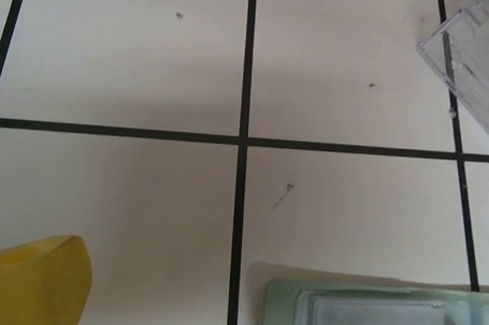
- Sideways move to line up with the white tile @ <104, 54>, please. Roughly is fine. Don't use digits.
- Eight centimetres to the left
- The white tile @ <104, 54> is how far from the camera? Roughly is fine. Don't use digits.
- Eighteen centimetres
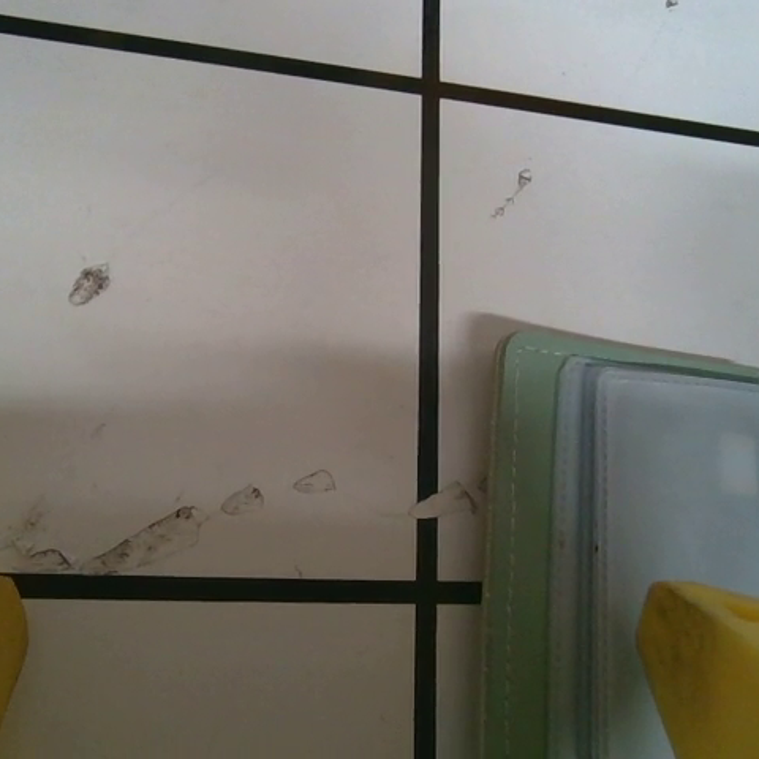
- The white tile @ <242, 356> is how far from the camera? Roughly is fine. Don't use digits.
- Eleven centimetres
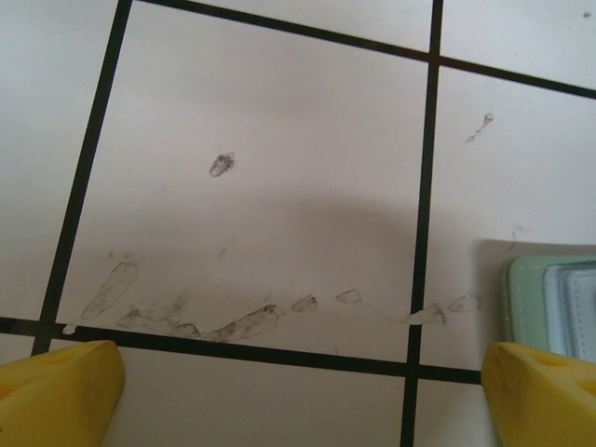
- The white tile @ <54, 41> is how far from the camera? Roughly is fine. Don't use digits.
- Eleven centimetres
